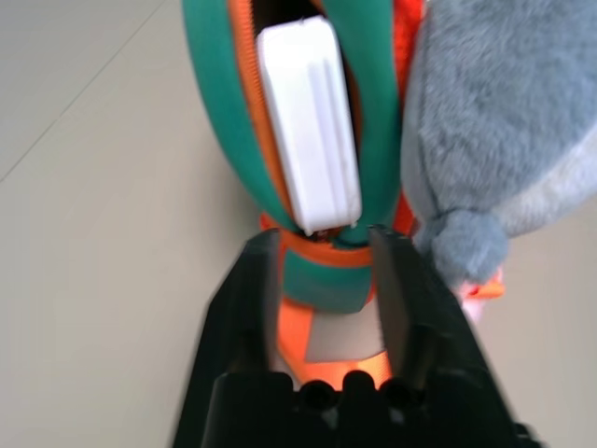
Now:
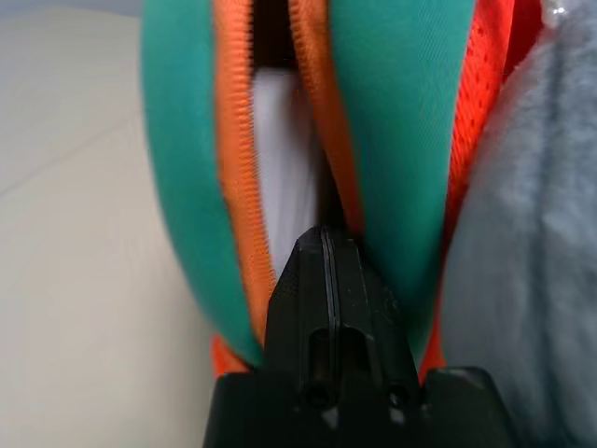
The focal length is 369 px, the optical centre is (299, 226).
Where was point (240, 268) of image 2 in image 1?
[262, 167]
